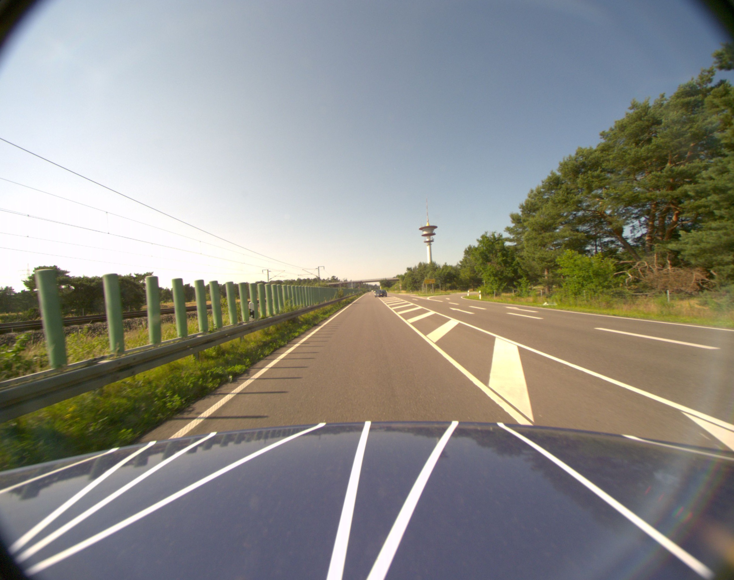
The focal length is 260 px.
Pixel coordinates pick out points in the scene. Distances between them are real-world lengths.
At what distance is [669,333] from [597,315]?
18.5ft

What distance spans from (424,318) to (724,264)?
21.0m

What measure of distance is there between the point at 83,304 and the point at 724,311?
66.5m

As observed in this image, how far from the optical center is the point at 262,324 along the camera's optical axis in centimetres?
824

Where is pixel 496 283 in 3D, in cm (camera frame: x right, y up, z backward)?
(1624, 119, -3265)

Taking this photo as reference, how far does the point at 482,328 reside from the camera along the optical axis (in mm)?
10049

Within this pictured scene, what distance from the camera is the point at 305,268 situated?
221 feet

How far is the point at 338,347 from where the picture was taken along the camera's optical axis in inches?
296

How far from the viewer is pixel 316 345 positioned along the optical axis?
793cm

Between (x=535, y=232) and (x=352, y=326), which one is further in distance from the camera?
(x=535, y=232)

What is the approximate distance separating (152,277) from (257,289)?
90892 millimetres

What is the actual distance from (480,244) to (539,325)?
26.2 meters

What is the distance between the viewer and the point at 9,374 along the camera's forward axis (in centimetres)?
462

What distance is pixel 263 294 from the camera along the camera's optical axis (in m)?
9.19

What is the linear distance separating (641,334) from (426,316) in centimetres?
886

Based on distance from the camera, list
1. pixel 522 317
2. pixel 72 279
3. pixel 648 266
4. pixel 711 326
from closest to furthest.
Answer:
pixel 711 326, pixel 522 317, pixel 648 266, pixel 72 279

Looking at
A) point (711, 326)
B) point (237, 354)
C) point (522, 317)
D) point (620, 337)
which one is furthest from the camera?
point (522, 317)

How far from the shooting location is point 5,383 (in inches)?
173

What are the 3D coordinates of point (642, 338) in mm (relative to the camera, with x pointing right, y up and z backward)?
(8082, -1331, -7600)

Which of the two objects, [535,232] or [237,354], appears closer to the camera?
[237,354]

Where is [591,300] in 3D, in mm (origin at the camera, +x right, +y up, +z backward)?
(14752, -520, -17061)

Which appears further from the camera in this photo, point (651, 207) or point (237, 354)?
point (651, 207)

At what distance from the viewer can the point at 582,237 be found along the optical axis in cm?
2359
